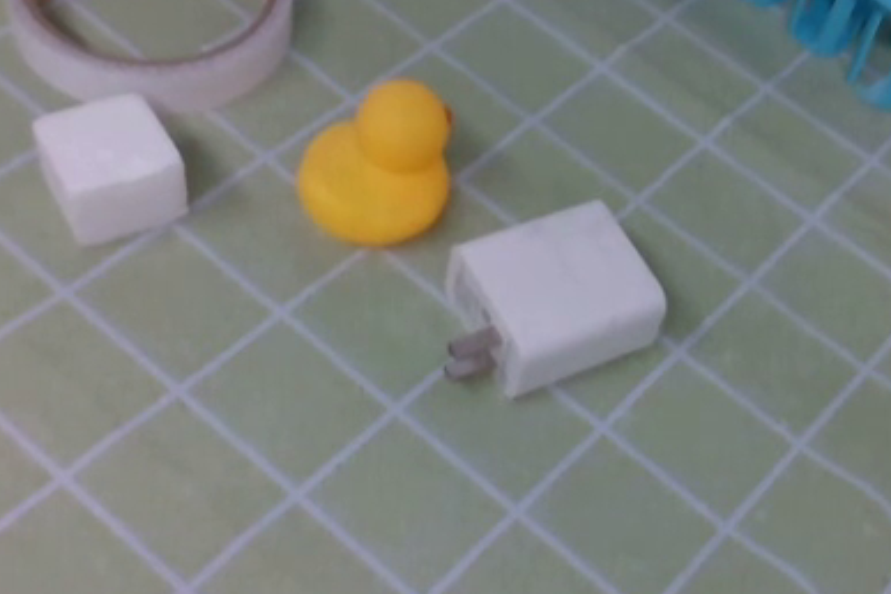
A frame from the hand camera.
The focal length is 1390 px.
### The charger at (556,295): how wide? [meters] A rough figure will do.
0.06 meters

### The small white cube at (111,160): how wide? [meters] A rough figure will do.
0.04 meters

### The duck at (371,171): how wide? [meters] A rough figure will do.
0.06 meters

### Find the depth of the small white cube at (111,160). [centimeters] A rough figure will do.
Depth: 42 centimeters.

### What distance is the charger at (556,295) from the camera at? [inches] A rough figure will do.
It's 16 inches away.

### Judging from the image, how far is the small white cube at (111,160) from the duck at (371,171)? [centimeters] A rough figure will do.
About 8 centimeters.

